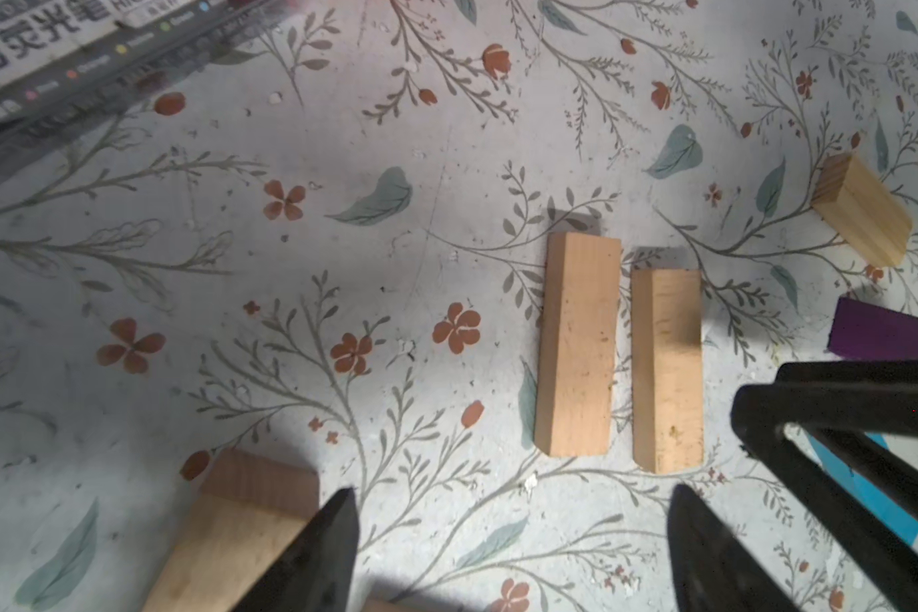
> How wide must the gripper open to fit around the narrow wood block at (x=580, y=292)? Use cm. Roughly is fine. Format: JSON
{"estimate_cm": 3}
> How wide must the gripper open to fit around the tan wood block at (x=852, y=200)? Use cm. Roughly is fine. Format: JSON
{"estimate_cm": 3}
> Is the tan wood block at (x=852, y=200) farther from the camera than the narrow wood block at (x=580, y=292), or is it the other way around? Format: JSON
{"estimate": "tan wood block"}
